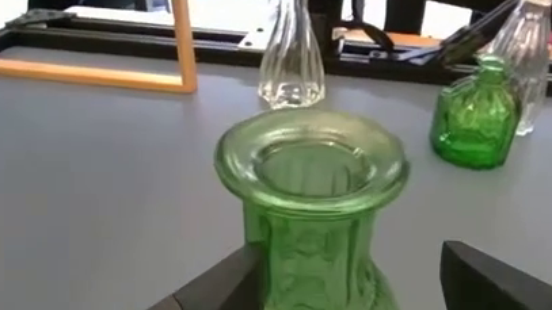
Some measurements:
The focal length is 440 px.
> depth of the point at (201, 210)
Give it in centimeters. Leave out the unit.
29.7
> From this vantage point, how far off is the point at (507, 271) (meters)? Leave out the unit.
0.082
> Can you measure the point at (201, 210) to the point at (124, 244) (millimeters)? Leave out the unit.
53
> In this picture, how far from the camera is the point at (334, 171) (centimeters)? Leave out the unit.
11.7
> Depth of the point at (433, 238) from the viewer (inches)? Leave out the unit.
10.7
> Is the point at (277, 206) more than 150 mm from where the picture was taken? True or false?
false
